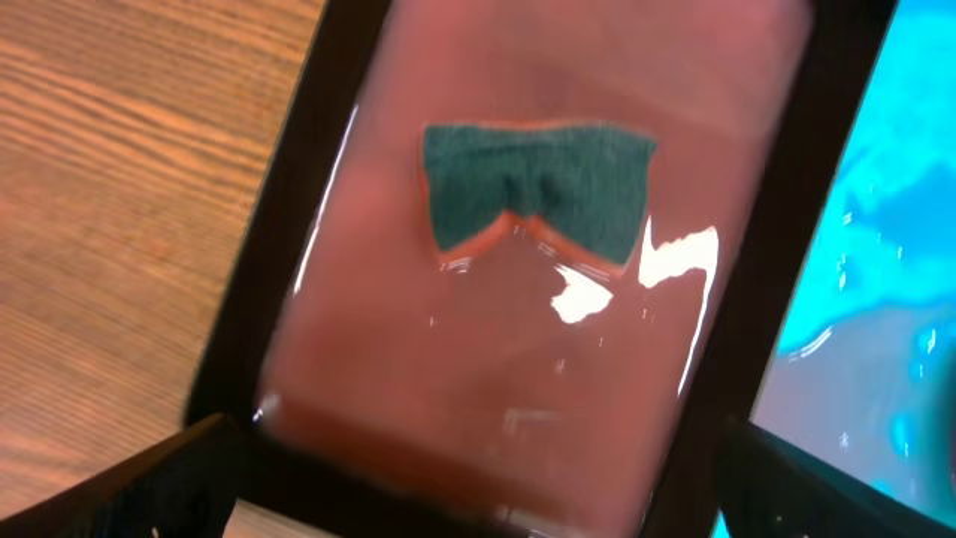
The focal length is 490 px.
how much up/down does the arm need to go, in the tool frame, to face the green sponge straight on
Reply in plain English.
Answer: Should be 2.6 cm up.
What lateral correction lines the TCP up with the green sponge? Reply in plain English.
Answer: Close to 3.1 cm to the right.
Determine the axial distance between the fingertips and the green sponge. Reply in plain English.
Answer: 10.3 cm along the approach axis.
